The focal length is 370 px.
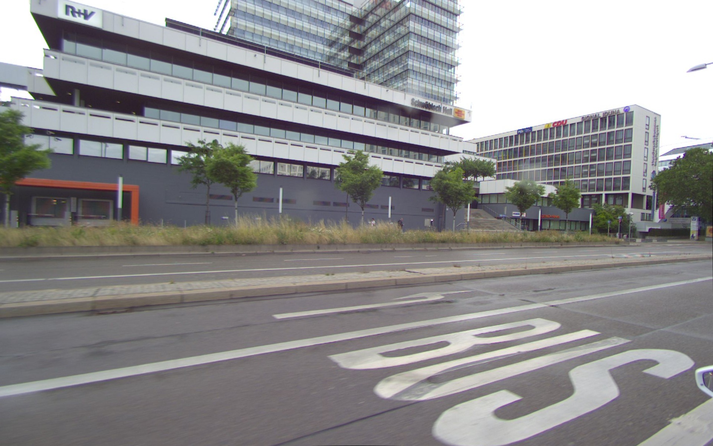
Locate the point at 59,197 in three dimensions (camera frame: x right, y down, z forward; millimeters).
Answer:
(-26029, -2318, 31720)

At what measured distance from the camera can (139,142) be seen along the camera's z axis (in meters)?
34.8

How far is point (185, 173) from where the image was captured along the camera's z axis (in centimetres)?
3658

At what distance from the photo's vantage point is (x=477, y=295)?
25.6 feet

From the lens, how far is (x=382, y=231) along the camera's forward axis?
24823 millimetres

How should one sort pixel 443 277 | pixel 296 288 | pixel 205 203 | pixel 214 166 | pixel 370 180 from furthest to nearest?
pixel 205 203, pixel 370 180, pixel 214 166, pixel 443 277, pixel 296 288

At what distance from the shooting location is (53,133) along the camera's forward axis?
31550 mm

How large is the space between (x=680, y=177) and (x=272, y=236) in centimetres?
6945

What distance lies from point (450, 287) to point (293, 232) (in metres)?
13.5

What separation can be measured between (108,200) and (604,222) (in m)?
76.0

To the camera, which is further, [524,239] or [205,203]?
[205,203]

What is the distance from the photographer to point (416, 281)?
9.50 meters

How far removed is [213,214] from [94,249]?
23.0 metres

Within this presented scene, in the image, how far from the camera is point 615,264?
15.1 metres

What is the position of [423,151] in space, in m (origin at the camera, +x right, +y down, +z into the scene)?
(9.98, -11.08, 56.69)

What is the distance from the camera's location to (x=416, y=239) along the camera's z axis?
83.8ft

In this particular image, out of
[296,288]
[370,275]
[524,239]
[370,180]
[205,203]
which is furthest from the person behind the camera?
[205,203]

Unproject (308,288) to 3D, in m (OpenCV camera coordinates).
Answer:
(-1.09, 1.32, 7.94)

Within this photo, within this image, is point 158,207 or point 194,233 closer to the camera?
point 194,233

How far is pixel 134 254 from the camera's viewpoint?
51.9ft

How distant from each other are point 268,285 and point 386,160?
136 feet

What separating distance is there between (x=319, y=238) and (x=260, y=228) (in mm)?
3428

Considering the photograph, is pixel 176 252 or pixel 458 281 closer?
pixel 458 281
